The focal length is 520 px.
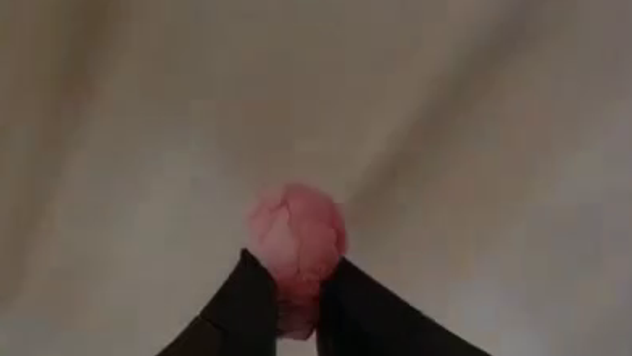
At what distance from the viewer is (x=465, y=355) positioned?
0.215 feet

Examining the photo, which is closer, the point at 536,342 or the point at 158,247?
the point at 158,247

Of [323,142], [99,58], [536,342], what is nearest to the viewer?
[99,58]

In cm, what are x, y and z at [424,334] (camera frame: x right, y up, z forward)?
(1.4, -2.1, 7.1)

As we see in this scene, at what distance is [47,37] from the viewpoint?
9.5 cm

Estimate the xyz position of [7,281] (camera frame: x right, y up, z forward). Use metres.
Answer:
(-0.079, -0.026, 0.123)

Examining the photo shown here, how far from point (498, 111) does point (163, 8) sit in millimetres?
77

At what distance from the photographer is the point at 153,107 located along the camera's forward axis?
10.7 cm

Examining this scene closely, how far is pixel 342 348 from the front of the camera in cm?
8.0

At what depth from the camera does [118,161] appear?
112 millimetres

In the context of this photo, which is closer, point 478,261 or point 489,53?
point 489,53

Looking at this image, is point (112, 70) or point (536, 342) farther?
point (536, 342)

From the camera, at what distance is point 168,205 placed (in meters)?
0.12

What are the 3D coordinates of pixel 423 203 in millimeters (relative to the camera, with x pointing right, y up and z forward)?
(26, -7, 135)

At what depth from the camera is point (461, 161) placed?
13.0cm

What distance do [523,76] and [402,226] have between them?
0.04 metres

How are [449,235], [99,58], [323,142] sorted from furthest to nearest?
[449,235], [323,142], [99,58]

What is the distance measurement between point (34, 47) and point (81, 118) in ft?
0.06

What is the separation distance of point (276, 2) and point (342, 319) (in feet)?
0.20

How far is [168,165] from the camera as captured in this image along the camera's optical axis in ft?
0.38

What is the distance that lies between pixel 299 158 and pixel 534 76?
0.06 meters

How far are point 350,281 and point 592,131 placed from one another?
0.259 feet

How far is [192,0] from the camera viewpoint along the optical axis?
0.10 meters
